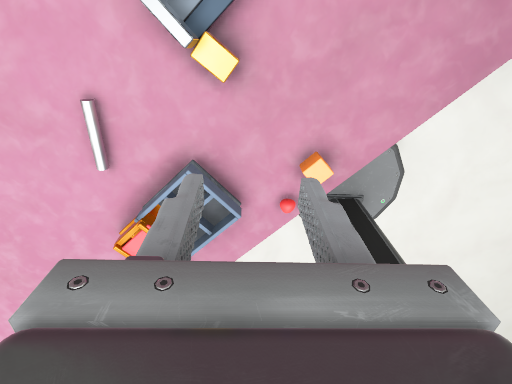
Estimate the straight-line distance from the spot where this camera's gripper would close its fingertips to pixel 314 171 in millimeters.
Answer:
341

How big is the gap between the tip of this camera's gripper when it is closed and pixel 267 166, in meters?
0.360

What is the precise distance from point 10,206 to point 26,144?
0.149 metres

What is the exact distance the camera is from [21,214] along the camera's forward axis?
550mm

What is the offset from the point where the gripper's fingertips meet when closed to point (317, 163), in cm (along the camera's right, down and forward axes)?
(11.0, -4.9, 31.5)

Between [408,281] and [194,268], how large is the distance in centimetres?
5.8

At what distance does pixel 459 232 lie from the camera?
5.589 ft

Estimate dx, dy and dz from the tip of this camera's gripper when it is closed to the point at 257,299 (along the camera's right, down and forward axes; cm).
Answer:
(0.3, 2.7, -9.8)

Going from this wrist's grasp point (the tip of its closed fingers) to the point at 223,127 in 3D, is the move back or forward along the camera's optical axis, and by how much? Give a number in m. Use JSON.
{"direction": "forward", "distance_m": 0.317}

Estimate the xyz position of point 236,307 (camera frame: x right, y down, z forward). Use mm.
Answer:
(-5, 27, 63)

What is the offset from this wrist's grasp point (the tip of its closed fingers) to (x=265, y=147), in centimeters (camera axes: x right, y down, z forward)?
(2.0, -8.1, 33.7)

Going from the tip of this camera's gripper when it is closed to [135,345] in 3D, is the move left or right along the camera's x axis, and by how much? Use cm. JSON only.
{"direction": "left", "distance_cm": 2.1}

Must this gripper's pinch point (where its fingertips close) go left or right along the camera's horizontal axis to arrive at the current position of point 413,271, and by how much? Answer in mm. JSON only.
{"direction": "right", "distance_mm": 47}

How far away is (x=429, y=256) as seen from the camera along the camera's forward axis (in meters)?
1.790

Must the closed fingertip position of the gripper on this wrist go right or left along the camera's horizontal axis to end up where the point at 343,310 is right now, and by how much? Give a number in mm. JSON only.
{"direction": "right", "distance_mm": 23}

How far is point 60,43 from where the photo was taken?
0.411 m

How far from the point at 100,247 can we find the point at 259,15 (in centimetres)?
54.8

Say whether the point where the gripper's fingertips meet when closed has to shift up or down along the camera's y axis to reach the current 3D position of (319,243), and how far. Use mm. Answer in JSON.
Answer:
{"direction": "down", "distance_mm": 23}

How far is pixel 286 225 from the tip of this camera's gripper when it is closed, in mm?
1490

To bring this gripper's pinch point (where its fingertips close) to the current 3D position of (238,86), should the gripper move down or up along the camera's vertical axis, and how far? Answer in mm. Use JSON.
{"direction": "up", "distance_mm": 172}
